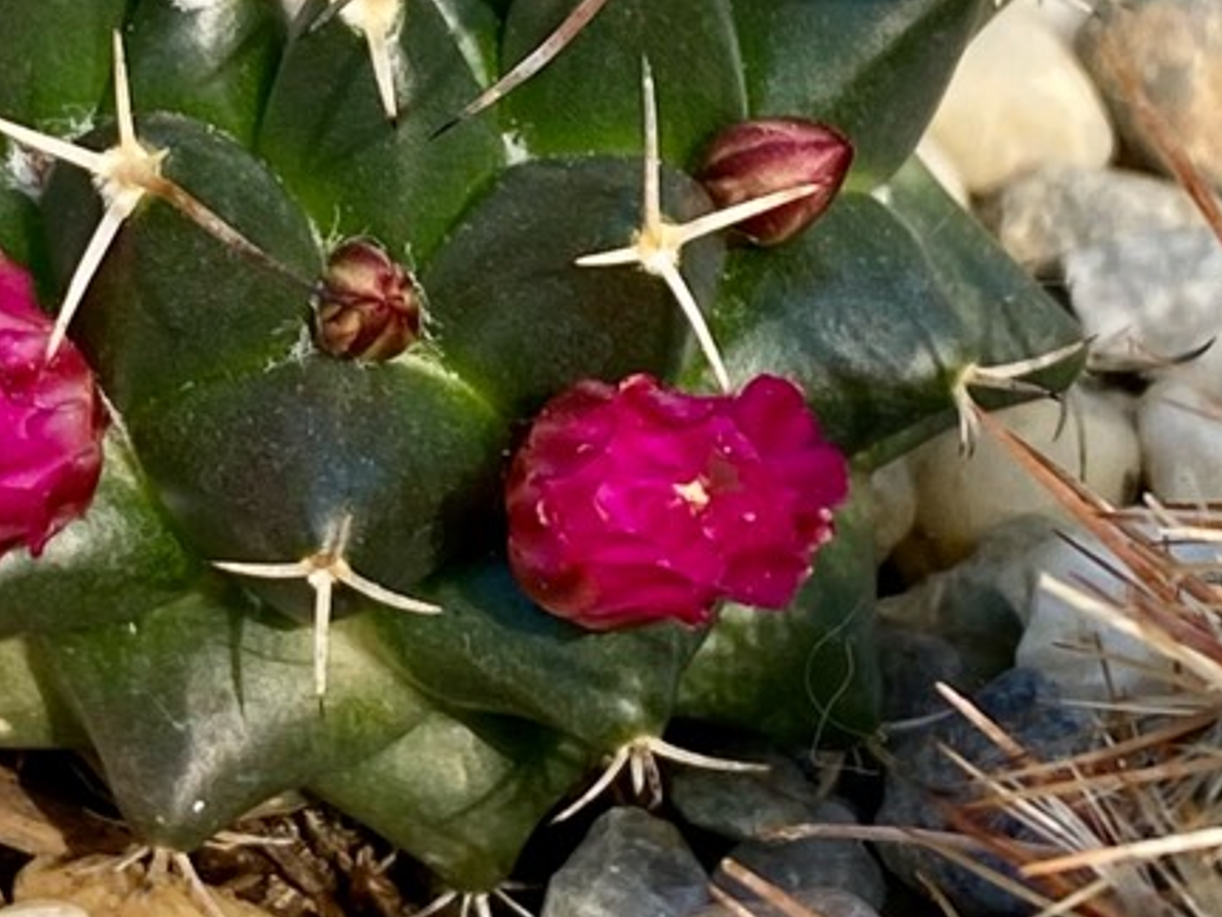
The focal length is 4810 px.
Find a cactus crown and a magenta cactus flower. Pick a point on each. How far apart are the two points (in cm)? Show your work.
Cactus crown: at (301, 171), depth ≈ 25.3 cm
Magenta cactus flower: at (668, 502), depth ≈ 24.3 cm
Gap in the image plane ≈ 2.5 cm
Depth gap = 25.3 - 24.3 = 1.0 cm
Distance = sqrt(gap in the image plane^2 + depth gap^2) = sqrt(2.5^2 + 1.0^2) = 2.7 cm
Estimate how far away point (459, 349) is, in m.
0.254
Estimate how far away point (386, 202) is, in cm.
25.2
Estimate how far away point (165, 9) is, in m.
0.256
